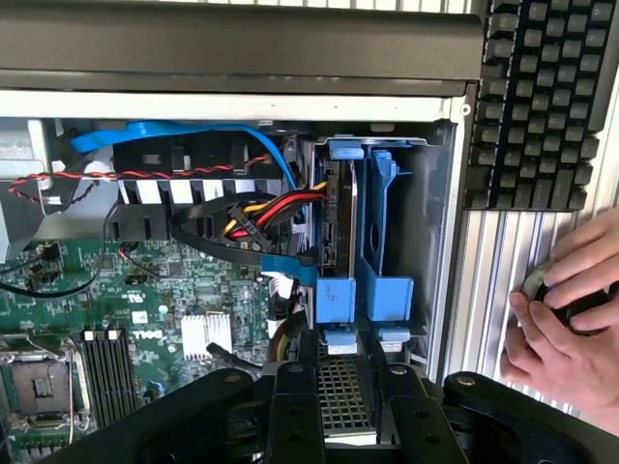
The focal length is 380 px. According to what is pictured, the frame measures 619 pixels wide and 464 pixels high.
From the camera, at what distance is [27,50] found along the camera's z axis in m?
0.155

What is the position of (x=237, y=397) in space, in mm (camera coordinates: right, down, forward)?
(-18, 40, 94)

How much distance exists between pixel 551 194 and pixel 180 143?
32.7 centimetres

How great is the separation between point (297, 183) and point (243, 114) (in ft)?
0.271

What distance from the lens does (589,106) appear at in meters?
0.332

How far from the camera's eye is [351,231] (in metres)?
0.211

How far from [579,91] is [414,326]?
264mm

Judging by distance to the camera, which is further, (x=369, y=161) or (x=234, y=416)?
(x=369, y=161)

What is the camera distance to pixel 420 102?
0.176 m

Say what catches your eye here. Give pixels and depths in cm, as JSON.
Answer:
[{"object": "disk", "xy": [335, 222], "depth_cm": 20.5}, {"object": "keyboard", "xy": [542, 97], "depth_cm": 32.1}]

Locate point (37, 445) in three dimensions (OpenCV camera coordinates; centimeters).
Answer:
(-27.1, 20.9, 37.6)

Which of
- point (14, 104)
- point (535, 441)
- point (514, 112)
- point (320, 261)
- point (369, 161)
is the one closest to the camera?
point (535, 441)

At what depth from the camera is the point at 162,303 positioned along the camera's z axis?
0.352m

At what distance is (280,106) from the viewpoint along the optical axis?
170 millimetres

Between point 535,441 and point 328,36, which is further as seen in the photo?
point 328,36

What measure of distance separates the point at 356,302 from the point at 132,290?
0.719ft

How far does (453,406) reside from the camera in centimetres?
10.0

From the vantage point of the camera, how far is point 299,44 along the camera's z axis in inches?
6.44
